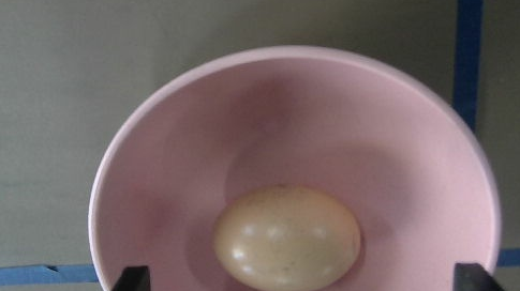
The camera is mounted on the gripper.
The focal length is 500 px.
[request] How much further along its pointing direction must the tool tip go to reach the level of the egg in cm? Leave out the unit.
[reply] 2.9
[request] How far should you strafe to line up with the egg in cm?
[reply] 0.2 left
